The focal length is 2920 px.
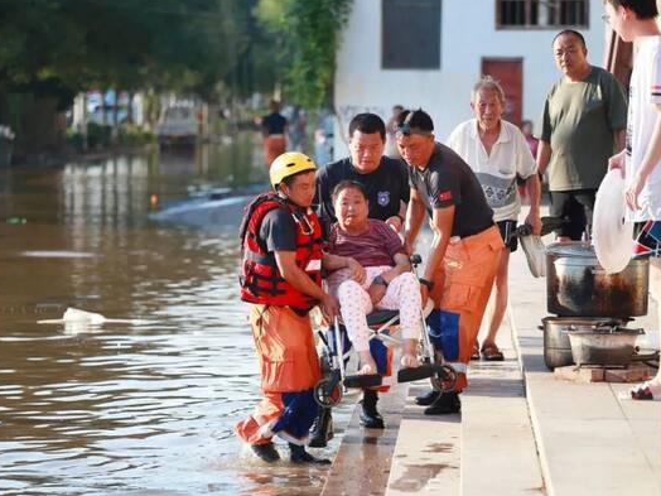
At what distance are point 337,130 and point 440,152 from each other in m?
44.7

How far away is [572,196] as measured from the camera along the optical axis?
678 inches

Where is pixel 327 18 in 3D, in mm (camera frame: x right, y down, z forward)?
(-61, -4452, 56660)

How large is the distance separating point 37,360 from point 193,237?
1848 centimetres

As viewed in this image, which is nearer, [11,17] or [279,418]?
[279,418]

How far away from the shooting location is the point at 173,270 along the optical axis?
2979 centimetres

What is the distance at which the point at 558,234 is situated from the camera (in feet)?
57.9

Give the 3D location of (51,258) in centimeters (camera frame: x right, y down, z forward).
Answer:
(-303, 11, 3176)

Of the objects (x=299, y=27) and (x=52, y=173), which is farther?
(x=52, y=173)

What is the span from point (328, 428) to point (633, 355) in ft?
5.28

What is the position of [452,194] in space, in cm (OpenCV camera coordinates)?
(61, -27, 1467)

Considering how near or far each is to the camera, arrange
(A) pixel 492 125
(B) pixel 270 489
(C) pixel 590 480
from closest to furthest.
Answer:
(C) pixel 590 480
(B) pixel 270 489
(A) pixel 492 125

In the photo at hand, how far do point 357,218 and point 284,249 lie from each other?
3.62 feet

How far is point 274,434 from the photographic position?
13.7 m

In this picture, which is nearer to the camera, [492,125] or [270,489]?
[270,489]

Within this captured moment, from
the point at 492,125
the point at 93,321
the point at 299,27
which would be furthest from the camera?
the point at 299,27

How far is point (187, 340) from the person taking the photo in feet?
68.4

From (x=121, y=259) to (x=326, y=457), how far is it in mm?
17965

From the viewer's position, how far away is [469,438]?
13124 millimetres

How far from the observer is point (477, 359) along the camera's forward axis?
1726 cm

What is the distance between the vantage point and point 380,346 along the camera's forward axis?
14.3 m

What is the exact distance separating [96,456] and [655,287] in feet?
9.32

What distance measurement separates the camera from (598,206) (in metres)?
13.7
